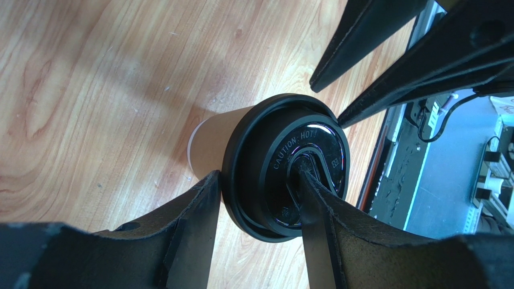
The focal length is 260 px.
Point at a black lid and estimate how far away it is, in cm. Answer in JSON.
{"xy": [288, 129], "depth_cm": 13.2}
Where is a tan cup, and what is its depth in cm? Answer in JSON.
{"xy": [211, 133], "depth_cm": 17.9}
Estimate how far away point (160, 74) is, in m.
0.194
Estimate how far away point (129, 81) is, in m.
0.183
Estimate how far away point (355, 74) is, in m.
0.335
